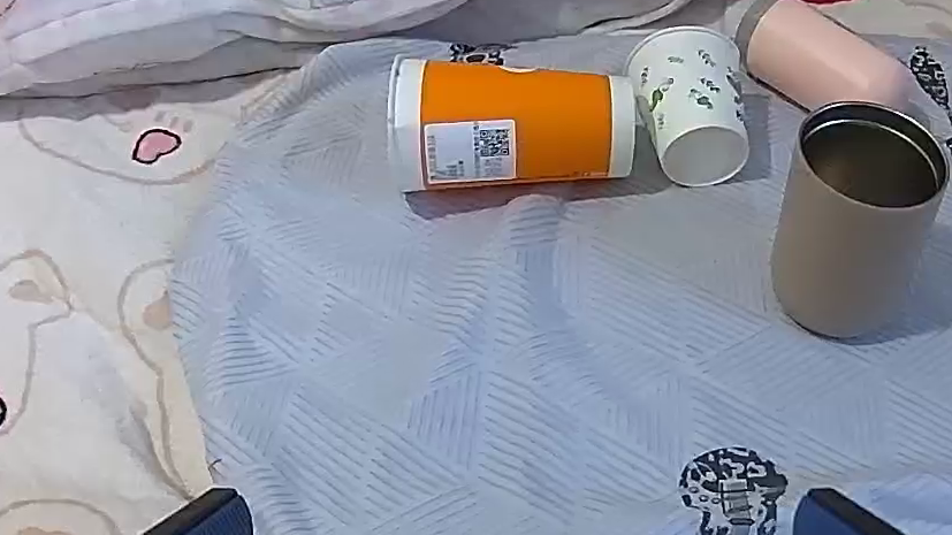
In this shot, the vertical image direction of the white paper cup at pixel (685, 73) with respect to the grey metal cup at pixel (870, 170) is up.
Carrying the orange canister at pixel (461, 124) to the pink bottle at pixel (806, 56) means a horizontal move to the right in the frame.
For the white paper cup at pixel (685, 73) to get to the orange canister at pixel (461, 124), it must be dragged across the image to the left.
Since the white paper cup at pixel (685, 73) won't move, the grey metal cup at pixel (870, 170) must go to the left in the image to meet it.
